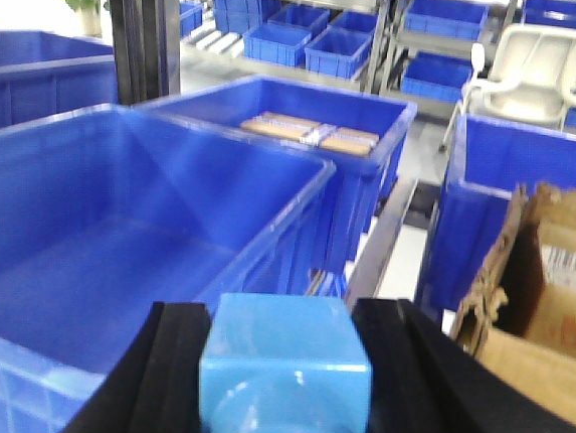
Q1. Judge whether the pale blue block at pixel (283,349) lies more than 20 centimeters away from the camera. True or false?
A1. False.

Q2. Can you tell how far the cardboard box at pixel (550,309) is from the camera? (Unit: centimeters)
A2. 39.2

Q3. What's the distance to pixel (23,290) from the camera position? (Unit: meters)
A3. 0.537

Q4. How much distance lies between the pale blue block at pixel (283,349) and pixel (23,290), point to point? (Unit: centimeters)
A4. 53.1

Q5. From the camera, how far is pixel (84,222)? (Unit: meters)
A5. 0.656

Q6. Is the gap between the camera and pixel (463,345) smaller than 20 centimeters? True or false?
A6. False.

